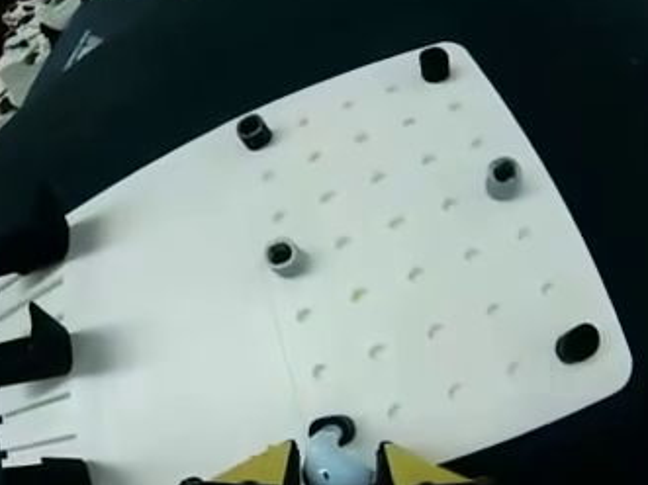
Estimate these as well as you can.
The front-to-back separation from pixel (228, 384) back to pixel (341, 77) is 3.8cm.
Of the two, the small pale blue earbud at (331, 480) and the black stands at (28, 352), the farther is the black stands.
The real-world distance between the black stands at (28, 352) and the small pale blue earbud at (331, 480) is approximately 14.7cm.
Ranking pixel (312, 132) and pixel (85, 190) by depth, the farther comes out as pixel (85, 190).
